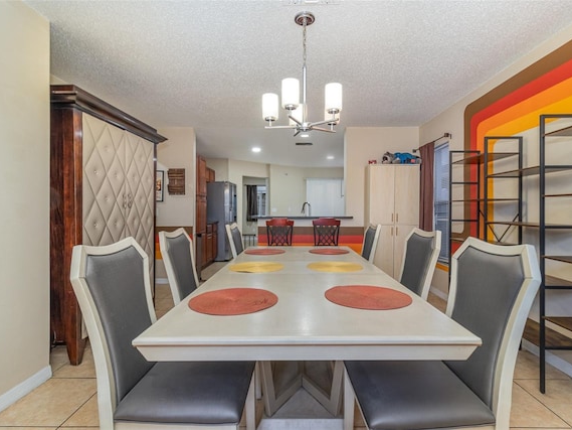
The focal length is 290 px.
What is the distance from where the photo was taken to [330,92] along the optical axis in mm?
1947

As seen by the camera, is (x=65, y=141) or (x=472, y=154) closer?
(x=65, y=141)

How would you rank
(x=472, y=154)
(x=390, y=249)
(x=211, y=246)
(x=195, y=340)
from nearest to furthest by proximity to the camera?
(x=195, y=340)
(x=472, y=154)
(x=390, y=249)
(x=211, y=246)

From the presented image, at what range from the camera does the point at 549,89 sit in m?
2.15

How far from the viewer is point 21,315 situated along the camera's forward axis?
1851 mm

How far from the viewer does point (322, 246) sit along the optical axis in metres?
3.29

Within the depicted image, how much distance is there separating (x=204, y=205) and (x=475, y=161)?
450 cm

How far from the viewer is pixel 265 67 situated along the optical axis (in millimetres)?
2661

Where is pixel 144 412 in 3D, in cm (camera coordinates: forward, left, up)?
(100, 48, -66)

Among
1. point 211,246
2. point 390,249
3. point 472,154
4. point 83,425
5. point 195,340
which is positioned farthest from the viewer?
point 211,246

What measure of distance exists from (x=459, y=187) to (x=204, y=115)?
3399mm

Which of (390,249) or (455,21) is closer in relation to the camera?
(455,21)

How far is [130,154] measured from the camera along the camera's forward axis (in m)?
2.94

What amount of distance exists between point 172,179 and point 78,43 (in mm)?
2521

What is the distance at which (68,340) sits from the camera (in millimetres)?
2253

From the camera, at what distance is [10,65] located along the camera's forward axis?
1.77m

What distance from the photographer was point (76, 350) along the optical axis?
88.0 inches

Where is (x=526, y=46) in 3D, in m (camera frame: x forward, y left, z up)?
(2.26, -1.91, 1.34)

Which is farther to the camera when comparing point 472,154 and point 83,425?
point 472,154

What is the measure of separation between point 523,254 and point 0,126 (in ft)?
8.47

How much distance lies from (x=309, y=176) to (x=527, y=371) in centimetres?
707

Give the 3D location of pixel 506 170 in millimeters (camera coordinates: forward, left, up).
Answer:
(2634, -2039, 410)

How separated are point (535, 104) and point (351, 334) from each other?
259 cm
